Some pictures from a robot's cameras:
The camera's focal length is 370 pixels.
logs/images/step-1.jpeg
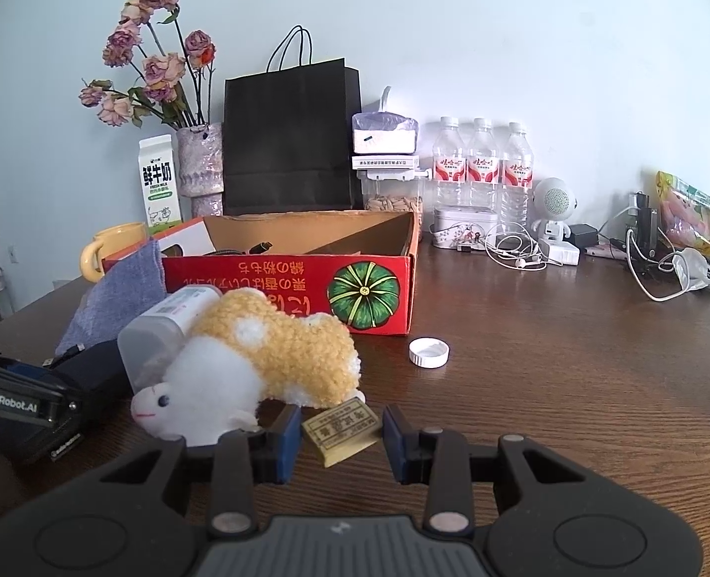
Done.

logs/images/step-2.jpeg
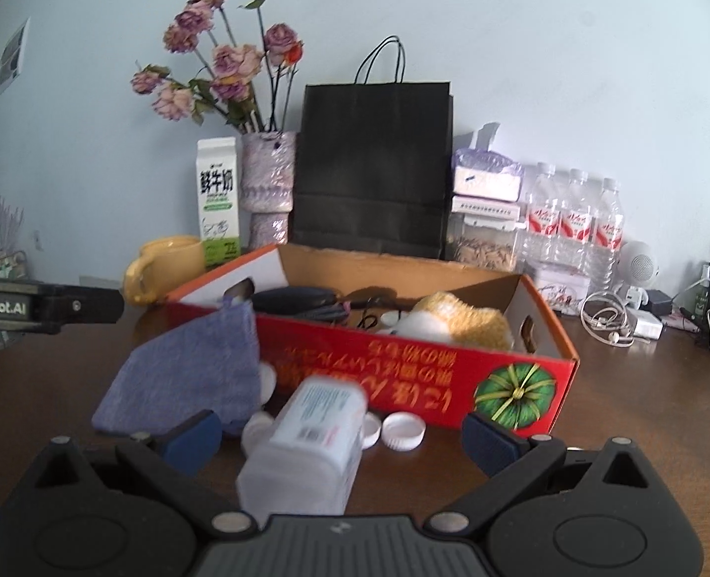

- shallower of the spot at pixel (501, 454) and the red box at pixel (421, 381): the spot at pixel (501, 454)
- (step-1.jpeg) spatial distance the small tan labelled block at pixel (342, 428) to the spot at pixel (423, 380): 13.1 cm
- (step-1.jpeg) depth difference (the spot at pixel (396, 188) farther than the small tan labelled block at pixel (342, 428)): 46.4 cm
